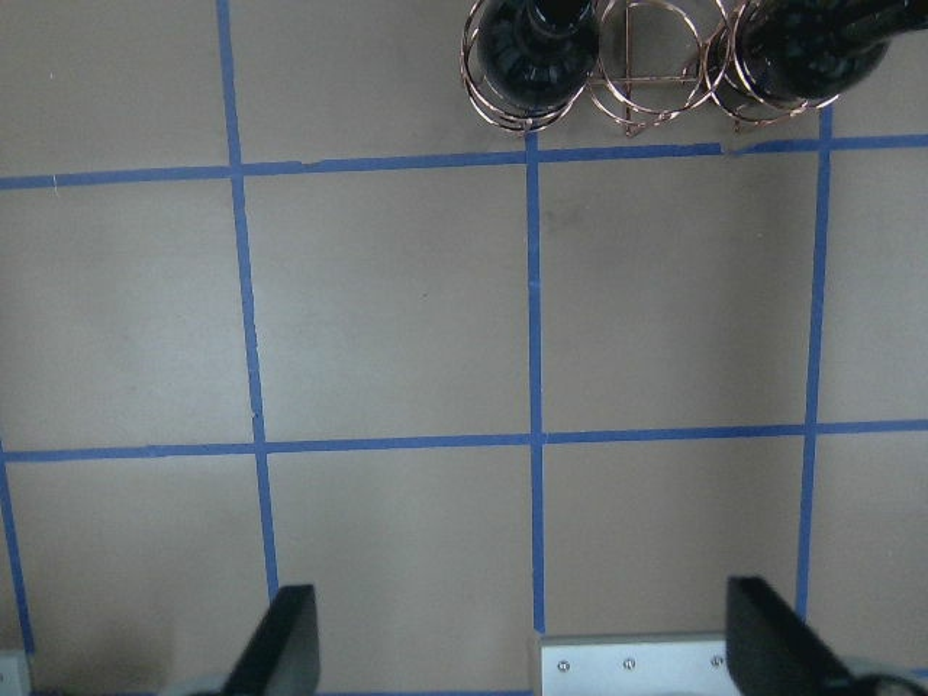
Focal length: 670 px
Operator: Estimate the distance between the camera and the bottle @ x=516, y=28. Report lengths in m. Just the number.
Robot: 0.363
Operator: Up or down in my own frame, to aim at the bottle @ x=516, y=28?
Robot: up
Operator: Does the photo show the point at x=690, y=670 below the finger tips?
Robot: yes
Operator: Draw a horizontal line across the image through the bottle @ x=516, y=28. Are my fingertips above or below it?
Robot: below
